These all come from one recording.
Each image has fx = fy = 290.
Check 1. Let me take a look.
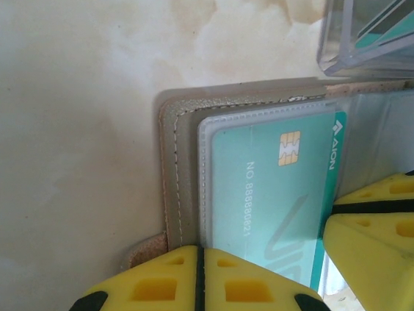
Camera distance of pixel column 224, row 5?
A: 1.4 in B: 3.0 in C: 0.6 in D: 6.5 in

B: 3.0 in

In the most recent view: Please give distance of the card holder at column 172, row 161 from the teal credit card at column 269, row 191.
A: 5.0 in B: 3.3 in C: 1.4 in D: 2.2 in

C: 1.4 in

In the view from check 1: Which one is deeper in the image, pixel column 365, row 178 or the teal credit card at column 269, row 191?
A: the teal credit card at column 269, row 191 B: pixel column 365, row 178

B: pixel column 365, row 178

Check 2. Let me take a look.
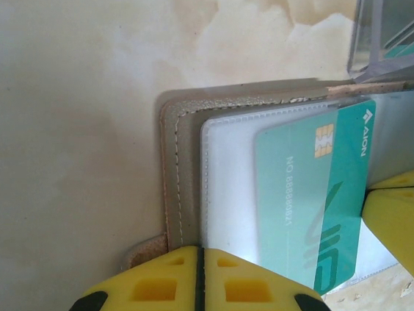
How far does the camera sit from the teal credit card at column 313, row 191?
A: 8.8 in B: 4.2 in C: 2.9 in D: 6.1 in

B: 4.2 in

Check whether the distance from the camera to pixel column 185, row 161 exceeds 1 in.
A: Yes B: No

A: Yes

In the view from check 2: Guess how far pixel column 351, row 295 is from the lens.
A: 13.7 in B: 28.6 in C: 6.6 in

C: 6.6 in

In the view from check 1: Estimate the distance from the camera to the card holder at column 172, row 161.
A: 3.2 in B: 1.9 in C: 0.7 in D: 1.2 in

A: 3.2 in

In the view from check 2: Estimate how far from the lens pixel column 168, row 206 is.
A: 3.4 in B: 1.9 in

A: 3.4 in

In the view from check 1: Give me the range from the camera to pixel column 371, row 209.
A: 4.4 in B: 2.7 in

A: 4.4 in

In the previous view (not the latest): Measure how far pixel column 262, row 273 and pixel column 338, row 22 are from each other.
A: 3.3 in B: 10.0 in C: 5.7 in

A: 3.3 in

